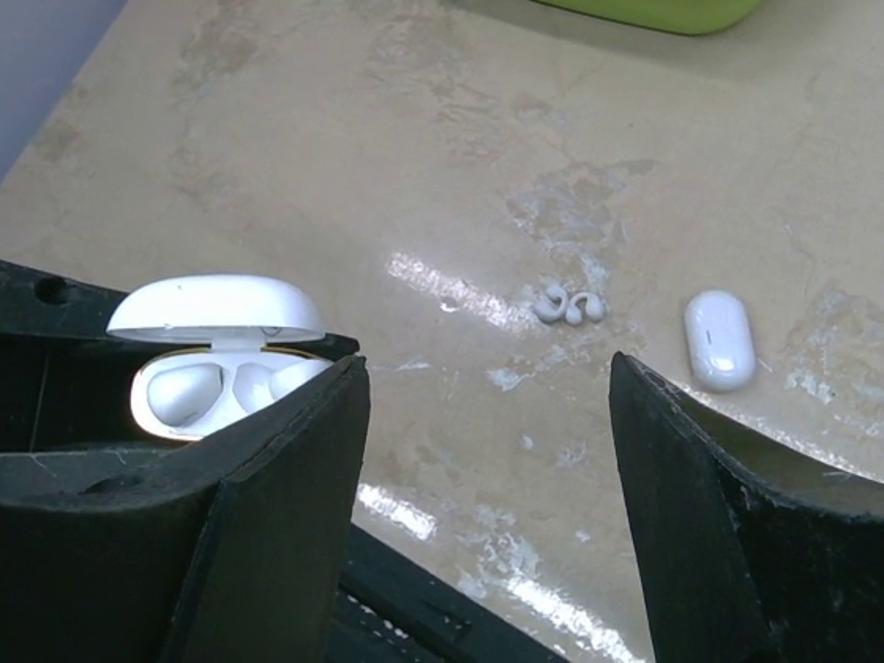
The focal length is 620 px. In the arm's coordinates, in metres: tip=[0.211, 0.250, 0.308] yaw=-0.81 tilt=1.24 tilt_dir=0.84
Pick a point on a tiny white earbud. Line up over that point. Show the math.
Tiny white earbud: pixel (182, 393)
Going straight down, the gripper lands at: (586, 467)
Offset right in the picture: about -0.072 m
Offset up in the picture: about -0.006 m (as if seen from straight overhead; perspective puts the point's pixel above the landing spot)
Picture right, in the arm's axes = (cos(yaw), sin(yaw)) = (cos(-0.81), sin(-0.81)) = (0.689, -0.724)
Picture up, in the arm's axes = (-sin(yaw), cos(yaw)) = (0.724, 0.689)
Move = offset right * picture right + offset up * picture up = -0.072 * (0.689, -0.724) + (-0.006) * (0.724, 0.689) = (-0.054, 0.048) m
Target = tip + move = (0.211, 0.250) + (-0.054, 0.048) = (0.157, 0.298) m
Distance to move = sqrt((-0.054)^2 + 0.048^2) = 0.072 m
Lined up before the move (within 0.02 m)? 0.072 >= 0.02, so no
